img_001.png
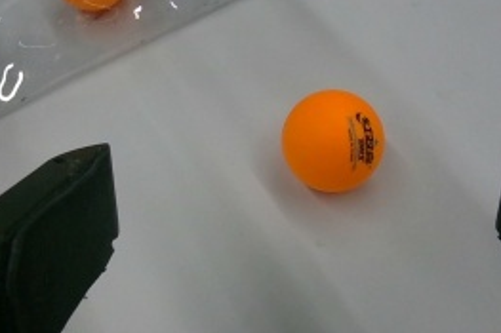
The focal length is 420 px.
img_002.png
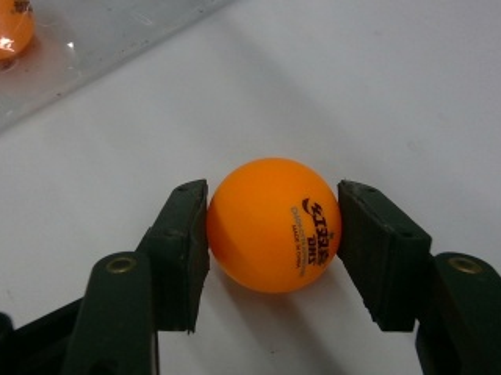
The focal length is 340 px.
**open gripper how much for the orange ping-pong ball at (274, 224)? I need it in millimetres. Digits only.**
33

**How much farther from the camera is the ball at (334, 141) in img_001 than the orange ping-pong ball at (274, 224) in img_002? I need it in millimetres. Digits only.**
73

